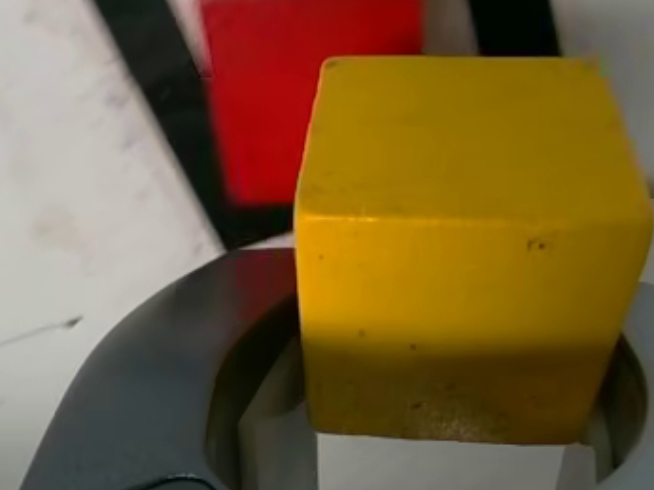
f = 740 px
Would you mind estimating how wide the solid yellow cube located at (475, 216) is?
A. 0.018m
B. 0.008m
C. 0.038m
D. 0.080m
C.
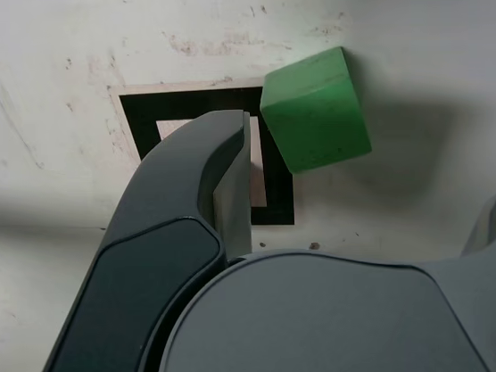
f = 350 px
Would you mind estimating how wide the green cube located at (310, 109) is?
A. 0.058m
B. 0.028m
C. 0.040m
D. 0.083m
C.
